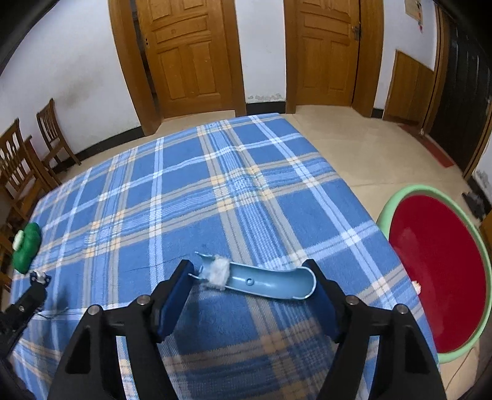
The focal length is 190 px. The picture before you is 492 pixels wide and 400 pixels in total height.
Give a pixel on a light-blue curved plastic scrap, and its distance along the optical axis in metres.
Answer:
(271, 285), 0.113 metres

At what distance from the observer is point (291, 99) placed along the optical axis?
4.678ft

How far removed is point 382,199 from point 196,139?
3.351 ft

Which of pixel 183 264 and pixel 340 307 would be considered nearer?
pixel 340 307

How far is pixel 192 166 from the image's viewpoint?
206mm

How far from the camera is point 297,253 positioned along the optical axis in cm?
13.1

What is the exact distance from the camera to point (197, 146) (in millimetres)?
235

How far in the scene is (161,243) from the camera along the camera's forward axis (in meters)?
0.146

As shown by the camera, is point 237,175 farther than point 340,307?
Yes

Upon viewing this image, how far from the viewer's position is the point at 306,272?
100mm

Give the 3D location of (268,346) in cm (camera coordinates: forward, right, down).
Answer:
(9.3, 1.3, 8.0)

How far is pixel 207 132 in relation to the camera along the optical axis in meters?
0.257

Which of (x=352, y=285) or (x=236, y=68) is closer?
(x=352, y=285)

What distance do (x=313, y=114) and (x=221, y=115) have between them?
2.795 feet

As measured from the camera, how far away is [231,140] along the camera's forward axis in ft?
0.774

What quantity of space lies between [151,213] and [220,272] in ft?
0.337

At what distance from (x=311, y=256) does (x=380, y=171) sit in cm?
123.2

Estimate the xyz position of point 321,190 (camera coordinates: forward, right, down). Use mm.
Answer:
(167, 70, -22)
